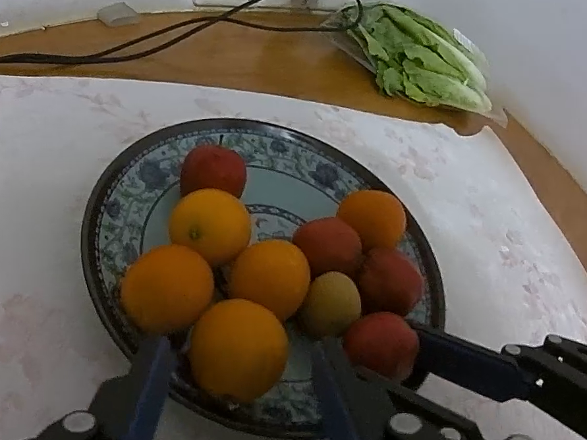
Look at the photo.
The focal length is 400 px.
To reach where the orange near (238, 343) sits, must the blue floral-rimmed ceramic plate near (296, 176) move closer to the camera or farther from the camera?
A: closer B: farther
A
Relative to the red fruit near (216, 168), where is the orange near (238, 343) along the camera's left/right, up/down and forward/back axes?
A: 1cm to the right / 7cm down / 5cm back B: 1cm to the right / 7cm up / 5cm back
A
The blue floral-rimmed ceramic plate near (296, 176) doesn't move. Which direction in the frame, up or down, does the orange near (238, 343) have to travel to reach it?
A: down B: up
B
Is the width of the orange near (238, 343) shorter than 2cm?
A: Yes B: No
B
